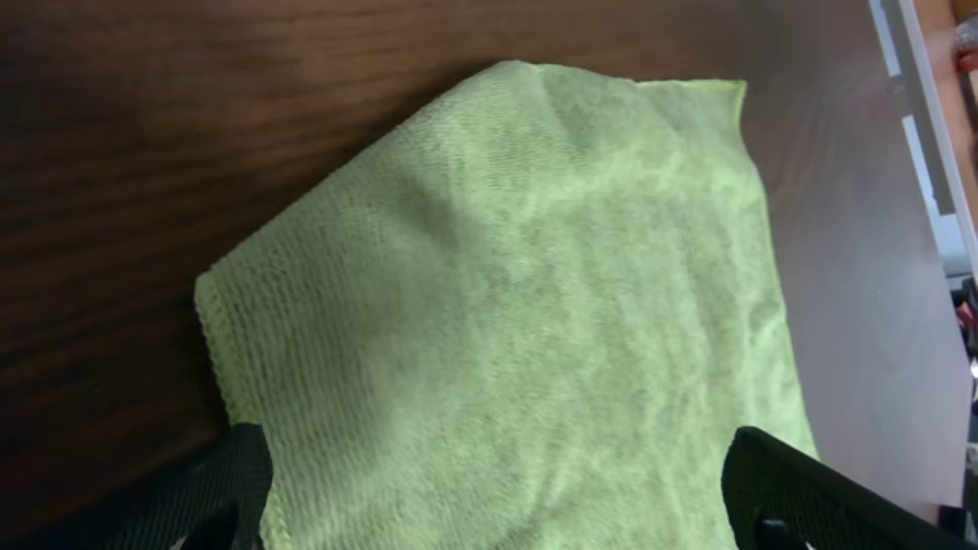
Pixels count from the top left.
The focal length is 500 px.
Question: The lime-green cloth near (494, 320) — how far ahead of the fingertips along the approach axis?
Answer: 6.7 centimetres.

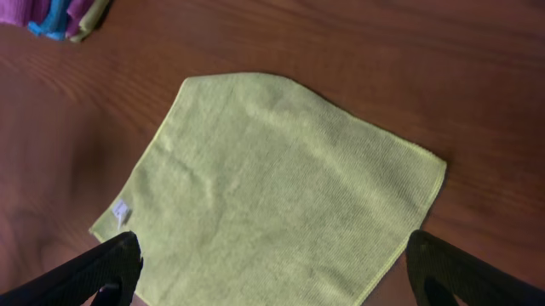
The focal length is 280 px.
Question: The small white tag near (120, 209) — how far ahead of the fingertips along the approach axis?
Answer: 22.5 centimetres.

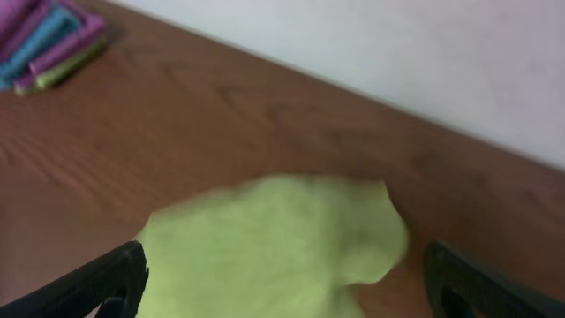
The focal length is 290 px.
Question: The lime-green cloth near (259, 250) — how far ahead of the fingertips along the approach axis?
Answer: 20.8 centimetres.

